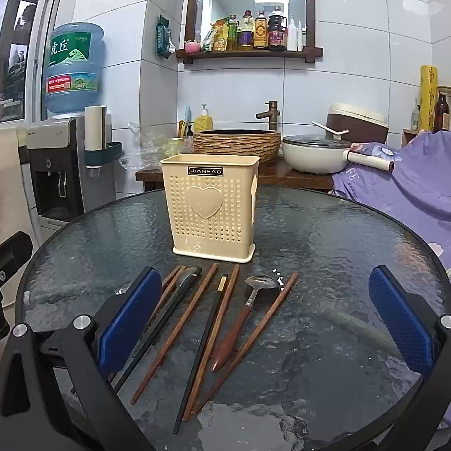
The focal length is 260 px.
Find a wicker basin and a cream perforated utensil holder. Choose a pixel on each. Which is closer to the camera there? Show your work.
Wicker basin: at (218, 141), depth ≈ 95.8 cm
Cream perforated utensil holder: at (212, 192), depth ≈ 36.3 cm
Depths: 36.3 < 95.8
Answer: cream perforated utensil holder
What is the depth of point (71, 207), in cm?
82.9
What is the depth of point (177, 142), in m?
1.078
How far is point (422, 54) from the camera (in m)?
1.145
